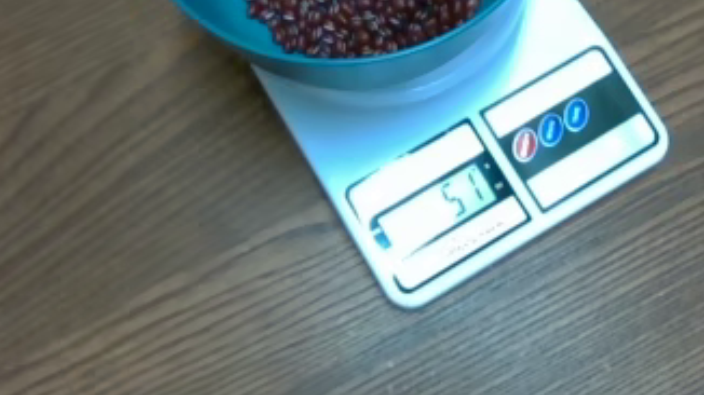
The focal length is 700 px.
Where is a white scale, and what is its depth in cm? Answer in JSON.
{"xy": [461, 158], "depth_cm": 32.4}
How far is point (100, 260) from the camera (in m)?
0.338
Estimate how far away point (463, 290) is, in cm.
32.8
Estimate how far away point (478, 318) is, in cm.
32.5
